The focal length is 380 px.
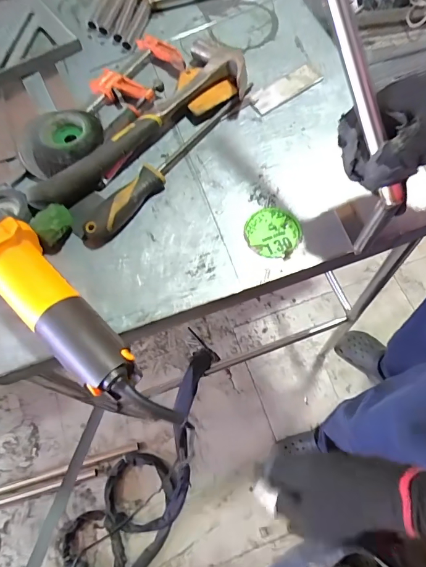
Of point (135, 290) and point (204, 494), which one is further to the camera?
point (204, 494)

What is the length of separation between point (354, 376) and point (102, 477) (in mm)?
829

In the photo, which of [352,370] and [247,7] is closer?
[247,7]

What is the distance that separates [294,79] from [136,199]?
0.940 feet

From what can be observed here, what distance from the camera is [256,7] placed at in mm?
584

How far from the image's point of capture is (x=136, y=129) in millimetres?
465

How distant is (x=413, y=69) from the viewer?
1.729 m

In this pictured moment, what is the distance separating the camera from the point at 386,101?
31.5 centimetres

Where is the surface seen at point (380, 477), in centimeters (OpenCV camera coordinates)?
(16.9, 19.7, 38.0)

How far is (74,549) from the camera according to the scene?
3.570 ft

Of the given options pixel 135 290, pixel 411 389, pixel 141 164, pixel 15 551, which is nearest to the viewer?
pixel 135 290

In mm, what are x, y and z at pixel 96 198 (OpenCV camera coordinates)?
(-143, -104, 462)

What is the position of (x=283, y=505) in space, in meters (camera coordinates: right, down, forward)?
(0.079, 0.248, 0.424)

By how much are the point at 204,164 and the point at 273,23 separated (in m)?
0.283

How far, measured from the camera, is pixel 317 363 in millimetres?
1250

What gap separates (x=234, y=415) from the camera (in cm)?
120.0

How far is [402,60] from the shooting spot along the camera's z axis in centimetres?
174.5

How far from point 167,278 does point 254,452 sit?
90.5cm

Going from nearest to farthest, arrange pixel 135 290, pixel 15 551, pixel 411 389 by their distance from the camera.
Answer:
pixel 135 290, pixel 411 389, pixel 15 551

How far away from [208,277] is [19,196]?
10.13 inches

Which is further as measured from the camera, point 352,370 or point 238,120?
point 352,370

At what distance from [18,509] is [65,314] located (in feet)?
3.581

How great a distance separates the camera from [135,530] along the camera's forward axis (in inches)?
42.56
